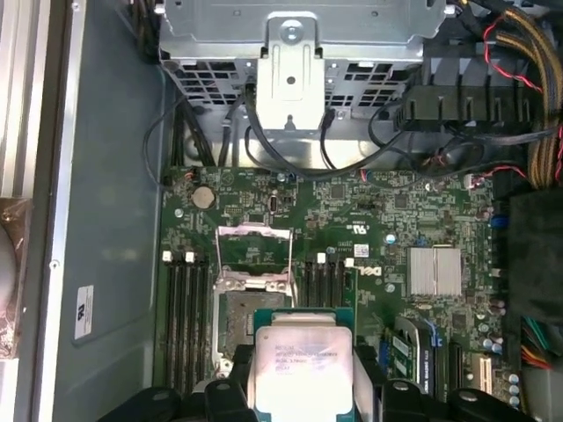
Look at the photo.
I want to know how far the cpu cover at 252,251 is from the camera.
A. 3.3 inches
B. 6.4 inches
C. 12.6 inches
C
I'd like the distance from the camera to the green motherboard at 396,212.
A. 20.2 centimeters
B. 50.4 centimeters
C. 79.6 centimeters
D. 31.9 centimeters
D
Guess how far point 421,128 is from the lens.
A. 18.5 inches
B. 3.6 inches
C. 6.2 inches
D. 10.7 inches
D
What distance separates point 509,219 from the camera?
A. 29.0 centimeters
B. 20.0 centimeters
A
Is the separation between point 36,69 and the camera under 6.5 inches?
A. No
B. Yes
A
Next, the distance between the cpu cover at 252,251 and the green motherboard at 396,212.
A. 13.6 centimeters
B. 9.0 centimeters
A
